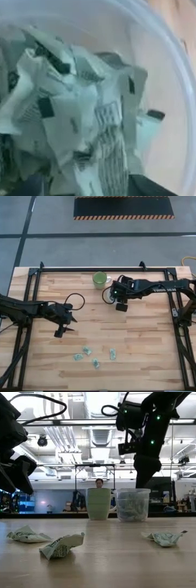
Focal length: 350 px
(1) Which is nearer in depth, the point at (79, 146) or the point at (173, 68)?
Solution: the point at (79, 146)
(2) Can you tell how far the point at (158, 48) is from the camera, in cm? A rough figure will do.
Solution: 13cm
(3) What's the depth to the point at (129, 112), in cm? A rough figure will do.
Solution: 12cm
(4) I want to know how far the point at (187, 101) is from the camera. (in cm) A rough figure will do.
Solution: 13cm
(5) How far into the scene is the point at (54, 126), counting from the camera, in cm? A rough figure will do.
Solution: 11cm
(6) What depth would a depth sensor at the camera report for the point at (66, 153), in cm? A rough figure will do.
Solution: 11cm
